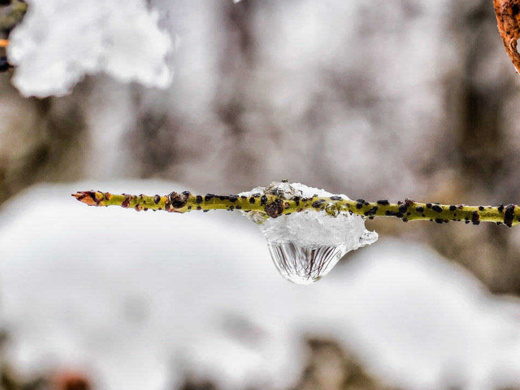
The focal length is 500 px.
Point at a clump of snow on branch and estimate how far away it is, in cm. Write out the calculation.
Location: (309, 233)
Endpoints: (245, 214), (371, 244)
Apparent span = √((371 − 245)² + (244 − 214)²) = 130 px
Real span ≈ 1.7 cm
Depth = focal length × real span / apparent span = 500 × 1.7 / 130 = 6.5 cm
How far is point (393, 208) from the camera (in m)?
0.052
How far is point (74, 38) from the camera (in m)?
0.071
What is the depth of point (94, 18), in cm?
7.1
